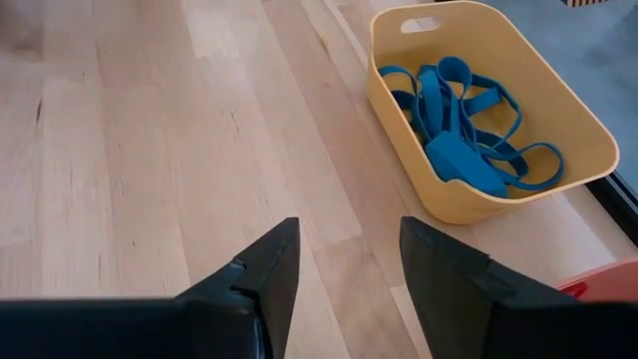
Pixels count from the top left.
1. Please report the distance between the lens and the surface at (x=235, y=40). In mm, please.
Roughly 366 mm.
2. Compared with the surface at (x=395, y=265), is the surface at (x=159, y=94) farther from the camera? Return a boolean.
True
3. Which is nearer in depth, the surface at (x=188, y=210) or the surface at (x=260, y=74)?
The surface at (x=188, y=210).
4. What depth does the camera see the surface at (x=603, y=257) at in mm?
Roughly 287 mm.
